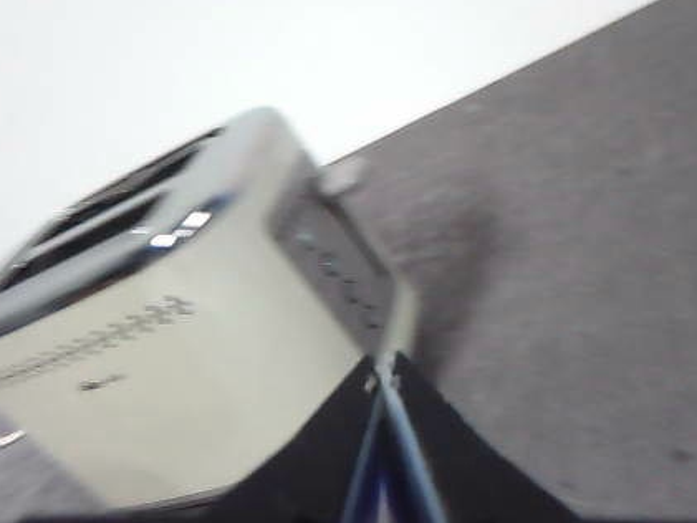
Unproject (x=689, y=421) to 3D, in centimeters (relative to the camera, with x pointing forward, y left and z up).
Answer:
(33.7, -15.5, -7.3)

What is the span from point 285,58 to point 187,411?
0.493 m

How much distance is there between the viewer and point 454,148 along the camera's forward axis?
2.362 feet

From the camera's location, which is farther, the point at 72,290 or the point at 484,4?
the point at 484,4

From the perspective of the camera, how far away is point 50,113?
905mm

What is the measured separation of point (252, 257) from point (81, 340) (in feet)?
0.349

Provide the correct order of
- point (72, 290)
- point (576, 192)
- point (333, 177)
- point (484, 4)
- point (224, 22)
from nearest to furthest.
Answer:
point (72, 290), point (333, 177), point (576, 192), point (484, 4), point (224, 22)

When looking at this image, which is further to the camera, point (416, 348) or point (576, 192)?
point (576, 192)

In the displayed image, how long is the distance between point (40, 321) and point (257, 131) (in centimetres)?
15.3

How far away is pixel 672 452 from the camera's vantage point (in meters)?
0.331

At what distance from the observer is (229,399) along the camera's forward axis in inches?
16.38

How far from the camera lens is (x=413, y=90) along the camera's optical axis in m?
0.809

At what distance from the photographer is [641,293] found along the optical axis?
1.366ft

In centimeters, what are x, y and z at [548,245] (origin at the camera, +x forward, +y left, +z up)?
(50.4, -13.7, 1.1)

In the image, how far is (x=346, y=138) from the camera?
859 mm

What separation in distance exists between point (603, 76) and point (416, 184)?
194mm

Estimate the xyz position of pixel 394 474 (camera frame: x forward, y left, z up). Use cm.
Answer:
(11.0, -0.7, -3.1)

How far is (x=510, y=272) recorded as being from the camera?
50.6 cm

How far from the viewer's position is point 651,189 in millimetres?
485

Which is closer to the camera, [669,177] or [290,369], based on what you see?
[290,369]

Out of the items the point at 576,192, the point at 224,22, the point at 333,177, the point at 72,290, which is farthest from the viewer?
the point at 224,22

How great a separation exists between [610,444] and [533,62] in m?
0.515

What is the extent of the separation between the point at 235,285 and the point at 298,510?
301 mm
